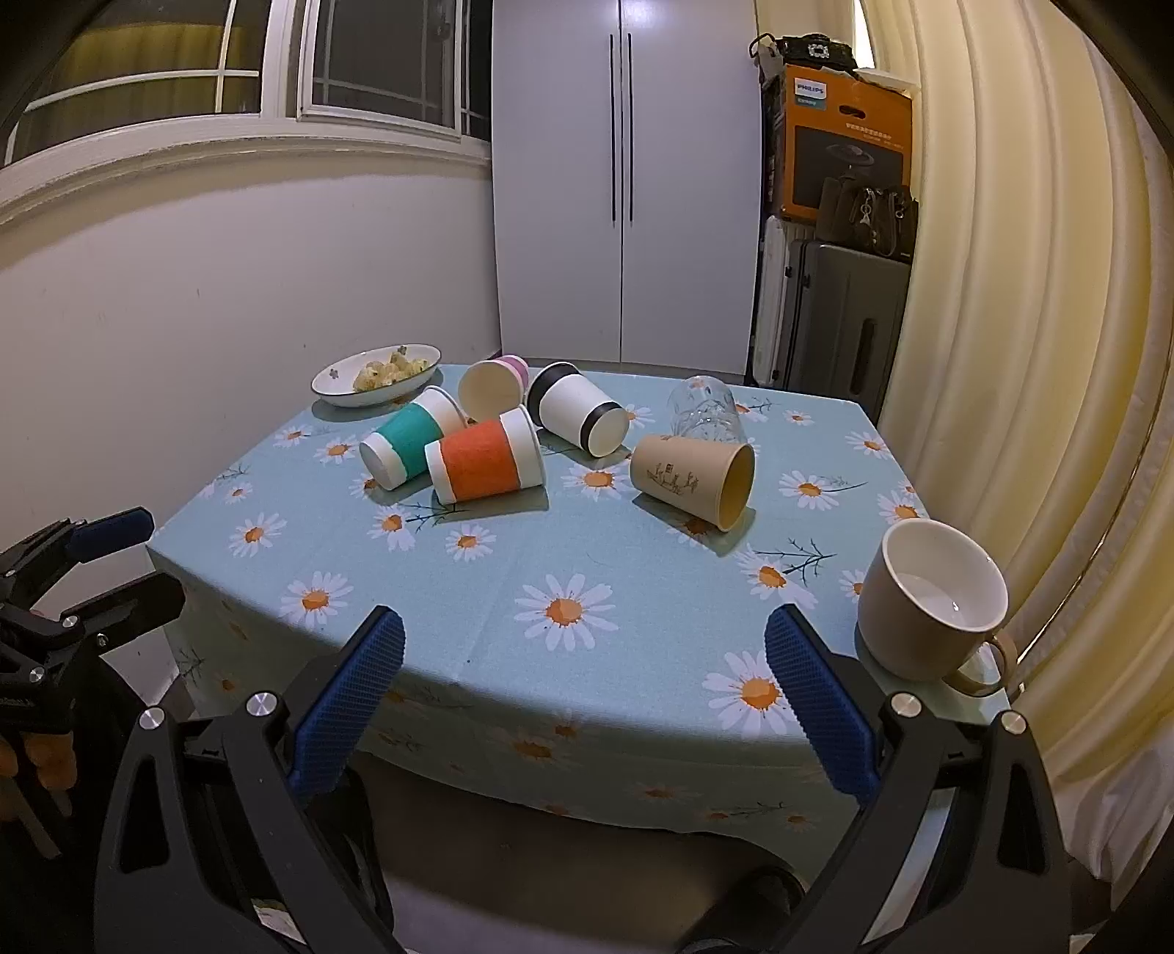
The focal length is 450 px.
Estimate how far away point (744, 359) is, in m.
1.630
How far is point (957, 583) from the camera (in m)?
0.224
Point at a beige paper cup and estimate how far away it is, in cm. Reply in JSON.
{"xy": [694, 478], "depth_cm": 32.7}
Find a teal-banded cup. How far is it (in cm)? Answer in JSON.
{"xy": [408, 448], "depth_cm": 38.3}
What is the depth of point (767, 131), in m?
1.121
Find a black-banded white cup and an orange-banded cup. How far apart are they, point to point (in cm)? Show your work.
Black-banded white cup: at (579, 410), depth ≈ 42.3 cm
Orange-banded cup: at (487, 461), depth ≈ 35.5 cm
Difference in the image plane ≈ 9.0 cm
Depth difference = 42.3 - 35.5 = 6.8 cm
Straight-line distance = sqrt(difference in the image plane^2 + depth difference^2) = sqrt(9.0^2 + 6.8^2) = 11.3 cm
